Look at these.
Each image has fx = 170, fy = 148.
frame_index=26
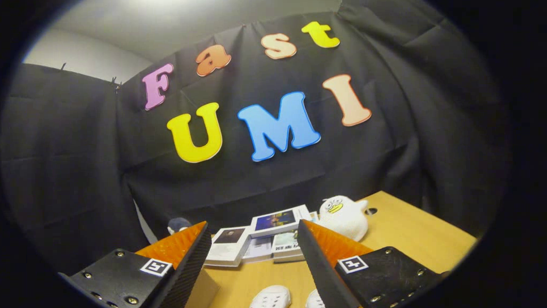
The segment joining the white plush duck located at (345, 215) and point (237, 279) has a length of 407 millimeters.
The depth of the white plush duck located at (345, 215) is 468 millimeters.
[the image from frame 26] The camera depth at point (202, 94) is 875 millimeters.
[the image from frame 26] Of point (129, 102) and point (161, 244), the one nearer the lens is point (161, 244).
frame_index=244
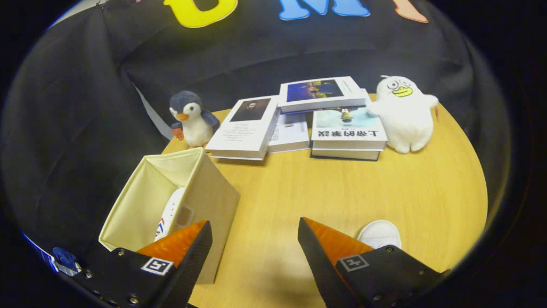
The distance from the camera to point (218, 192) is 308 millimeters.
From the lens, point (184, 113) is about 441 millimeters away.
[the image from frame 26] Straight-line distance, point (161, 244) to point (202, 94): 969 millimeters.
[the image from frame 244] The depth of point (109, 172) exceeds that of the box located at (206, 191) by 345 millimeters.
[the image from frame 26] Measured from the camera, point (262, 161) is 871 millimeters away.
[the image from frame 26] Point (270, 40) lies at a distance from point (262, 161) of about 815 millimeters.
